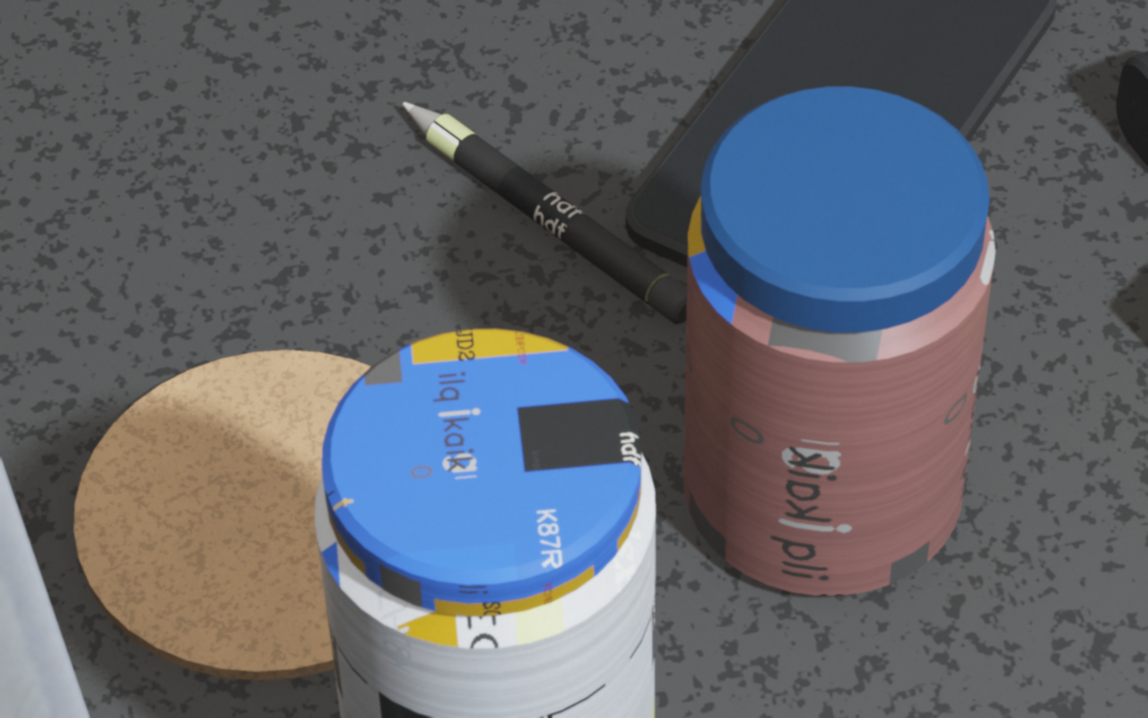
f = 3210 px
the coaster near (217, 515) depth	81 cm.
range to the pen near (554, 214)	86 cm.
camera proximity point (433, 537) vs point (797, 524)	Point (433, 537).
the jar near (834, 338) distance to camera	72 cm.
